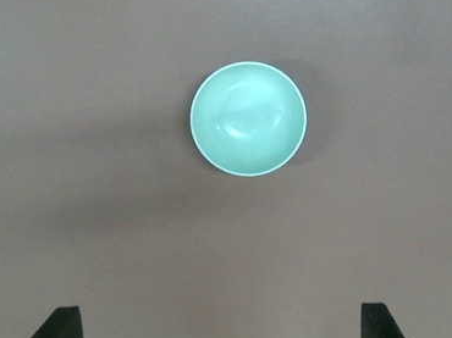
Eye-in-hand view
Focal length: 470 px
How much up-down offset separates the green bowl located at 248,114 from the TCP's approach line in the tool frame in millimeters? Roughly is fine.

Up by 44 mm

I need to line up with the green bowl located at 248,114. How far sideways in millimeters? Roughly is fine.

Right by 9 mm

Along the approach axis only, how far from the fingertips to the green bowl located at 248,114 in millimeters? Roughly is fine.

425 mm

